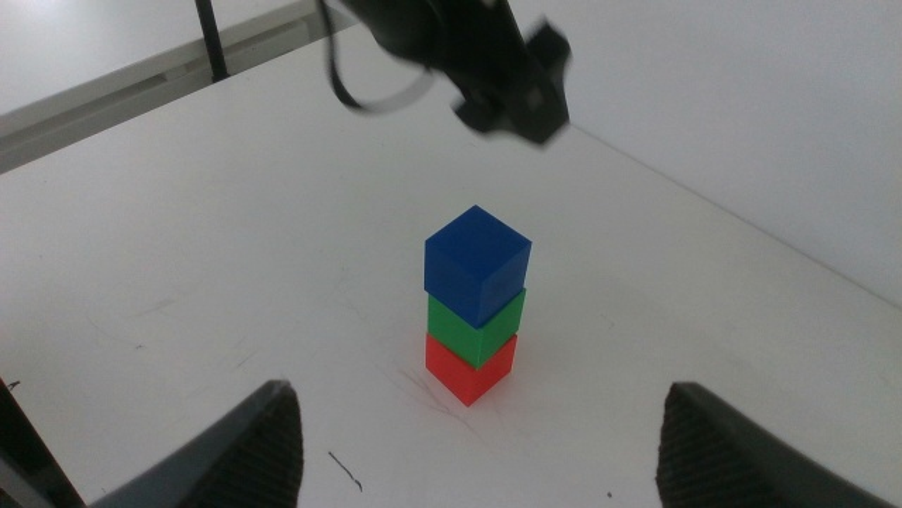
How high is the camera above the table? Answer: 46.0 centimeters
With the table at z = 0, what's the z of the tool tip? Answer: 35.0 centimeters
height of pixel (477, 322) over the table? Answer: 11.1 centimeters
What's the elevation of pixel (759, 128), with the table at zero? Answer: 9.6 centimeters
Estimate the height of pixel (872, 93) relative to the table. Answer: 16.9 centimeters
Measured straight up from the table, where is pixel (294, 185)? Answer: 0.0 centimeters
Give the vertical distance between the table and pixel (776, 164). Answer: 7.2 centimeters
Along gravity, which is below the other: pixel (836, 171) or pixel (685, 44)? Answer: pixel (836, 171)
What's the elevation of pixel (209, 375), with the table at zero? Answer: 0.0 centimeters
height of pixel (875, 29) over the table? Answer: 21.6 centimeters
